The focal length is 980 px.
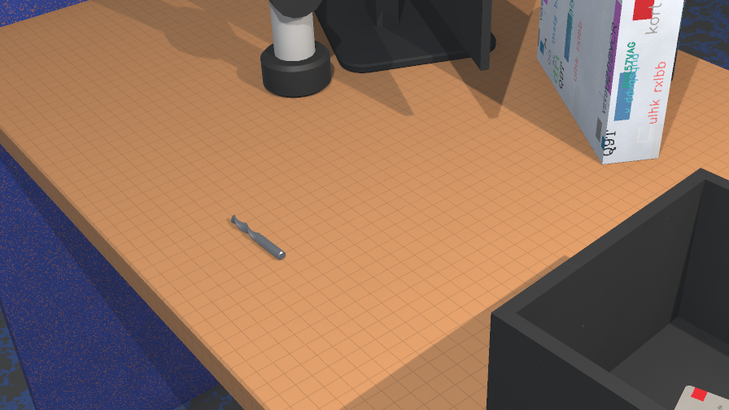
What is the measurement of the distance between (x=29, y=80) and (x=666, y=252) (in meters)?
0.689

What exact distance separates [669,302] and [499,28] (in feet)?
1.608

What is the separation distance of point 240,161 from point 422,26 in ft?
0.984

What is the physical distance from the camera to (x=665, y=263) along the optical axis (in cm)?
63.9

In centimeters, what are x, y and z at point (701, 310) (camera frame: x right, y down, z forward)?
(23.1, 7.2, 67.4)

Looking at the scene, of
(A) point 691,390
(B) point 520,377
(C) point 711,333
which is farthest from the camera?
(C) point 711,333

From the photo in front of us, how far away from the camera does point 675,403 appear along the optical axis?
627 mm

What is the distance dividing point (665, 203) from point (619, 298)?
0.215 ft

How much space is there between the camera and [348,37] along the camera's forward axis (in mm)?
1056

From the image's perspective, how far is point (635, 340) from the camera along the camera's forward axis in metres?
0.660

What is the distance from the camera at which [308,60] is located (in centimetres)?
96.2

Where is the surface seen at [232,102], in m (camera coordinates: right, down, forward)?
(-0.131, -0.101, 0.971)

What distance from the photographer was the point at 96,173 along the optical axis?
2.876 ft

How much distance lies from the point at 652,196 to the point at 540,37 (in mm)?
252

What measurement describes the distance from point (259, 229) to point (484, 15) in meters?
0.253

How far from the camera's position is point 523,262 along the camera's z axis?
753mm

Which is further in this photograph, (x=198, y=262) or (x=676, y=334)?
(x=198, y=262)

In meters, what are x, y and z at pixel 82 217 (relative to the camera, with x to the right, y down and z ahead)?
(-0.238, 0.011, 0.831)

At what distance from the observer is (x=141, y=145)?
91.3 centimetres

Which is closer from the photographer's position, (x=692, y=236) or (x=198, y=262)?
(x=692, y=236)

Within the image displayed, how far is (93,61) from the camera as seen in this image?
1056 millimetres

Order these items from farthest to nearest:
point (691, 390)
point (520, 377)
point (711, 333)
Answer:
point (711, 333), point (691, 390), point (520, 377)

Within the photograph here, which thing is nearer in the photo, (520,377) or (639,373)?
(520,377)
